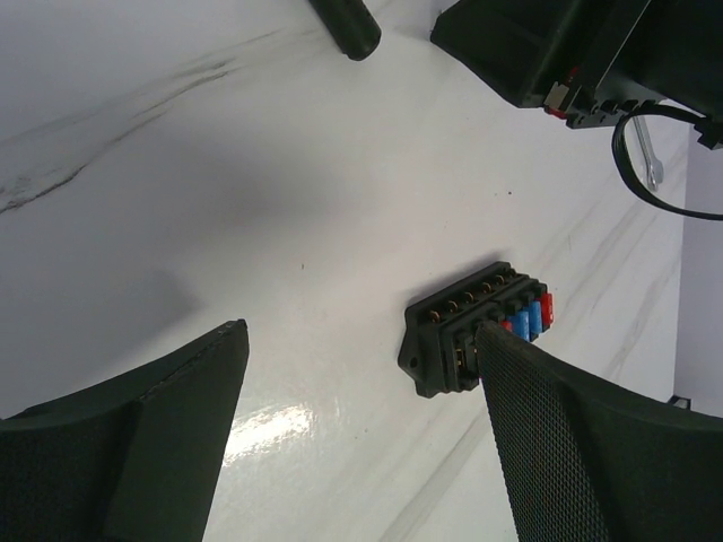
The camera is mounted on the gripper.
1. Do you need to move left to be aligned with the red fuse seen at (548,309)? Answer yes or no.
no
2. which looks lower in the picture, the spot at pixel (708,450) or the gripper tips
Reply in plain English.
In the picture, the spot at pixel (708,450) appears lower than the gripper tips.
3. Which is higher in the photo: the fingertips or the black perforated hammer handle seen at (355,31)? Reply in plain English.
In the photo, the black perforated hammer handle seen at (355,31) appears higher than the fingertips.
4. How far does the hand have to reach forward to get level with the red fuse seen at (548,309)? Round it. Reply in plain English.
Roughly 0.07 m ahead of the tips.
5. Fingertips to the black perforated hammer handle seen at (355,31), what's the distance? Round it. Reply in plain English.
About 0.12 m.
